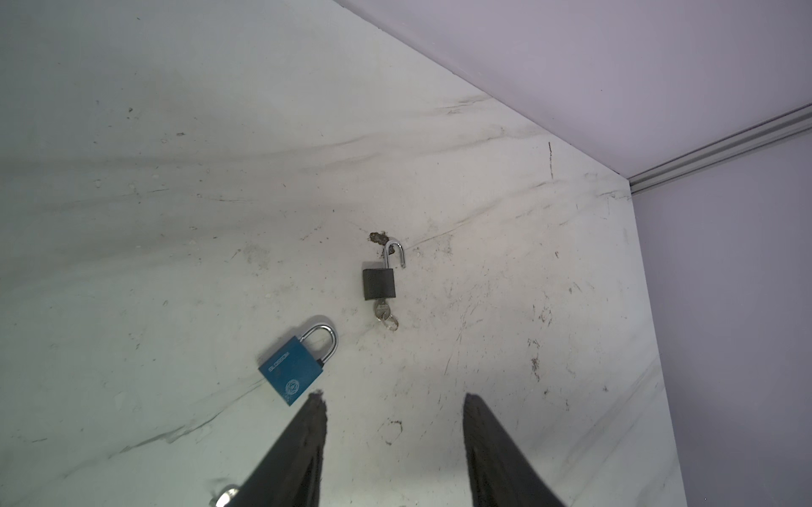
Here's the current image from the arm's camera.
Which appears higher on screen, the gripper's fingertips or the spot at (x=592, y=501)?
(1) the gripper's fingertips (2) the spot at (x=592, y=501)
(1)
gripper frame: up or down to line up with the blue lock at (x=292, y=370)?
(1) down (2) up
(1)
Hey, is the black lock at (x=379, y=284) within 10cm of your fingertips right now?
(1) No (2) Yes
(1)
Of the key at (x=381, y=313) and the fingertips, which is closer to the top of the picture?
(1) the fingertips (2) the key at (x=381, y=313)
(2)
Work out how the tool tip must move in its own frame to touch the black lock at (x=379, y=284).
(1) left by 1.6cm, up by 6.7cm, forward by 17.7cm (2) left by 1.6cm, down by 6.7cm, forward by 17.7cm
(2)
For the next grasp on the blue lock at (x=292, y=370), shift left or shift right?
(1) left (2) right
(1)
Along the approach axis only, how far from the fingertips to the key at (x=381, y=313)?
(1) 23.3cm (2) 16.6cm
(2)
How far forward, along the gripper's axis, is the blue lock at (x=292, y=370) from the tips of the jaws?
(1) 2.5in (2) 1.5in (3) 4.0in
(3)
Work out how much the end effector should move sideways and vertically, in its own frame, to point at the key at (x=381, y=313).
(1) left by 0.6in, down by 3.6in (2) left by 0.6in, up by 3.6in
(1)
